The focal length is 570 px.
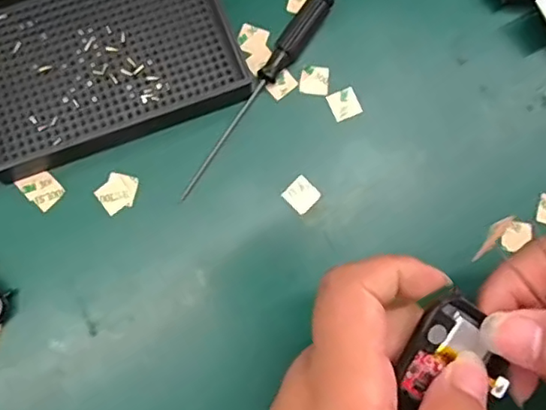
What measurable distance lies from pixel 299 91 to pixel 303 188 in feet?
0.17

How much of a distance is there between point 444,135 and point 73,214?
199 millimetres

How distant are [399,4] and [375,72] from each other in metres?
0.04

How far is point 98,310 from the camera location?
0.28 metres

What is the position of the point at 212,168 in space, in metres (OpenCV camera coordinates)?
(-0.032, -0.019, 0.294)

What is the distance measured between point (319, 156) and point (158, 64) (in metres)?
0.10

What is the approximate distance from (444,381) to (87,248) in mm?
178

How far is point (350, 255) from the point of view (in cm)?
29.7

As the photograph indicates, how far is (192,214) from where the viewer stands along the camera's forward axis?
0.29 metres

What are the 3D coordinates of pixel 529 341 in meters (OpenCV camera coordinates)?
(0.089, 0.047, 0.204)

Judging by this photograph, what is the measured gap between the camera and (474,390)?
0.656 feet

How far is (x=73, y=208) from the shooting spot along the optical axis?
0.950 feet

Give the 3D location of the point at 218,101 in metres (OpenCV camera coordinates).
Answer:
(-0.028, -0.053, 0.291)

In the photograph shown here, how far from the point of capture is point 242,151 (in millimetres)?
296

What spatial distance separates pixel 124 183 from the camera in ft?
0.95

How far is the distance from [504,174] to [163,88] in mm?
184

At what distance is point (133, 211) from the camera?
29.1 cm

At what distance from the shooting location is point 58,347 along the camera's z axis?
0.912 ft
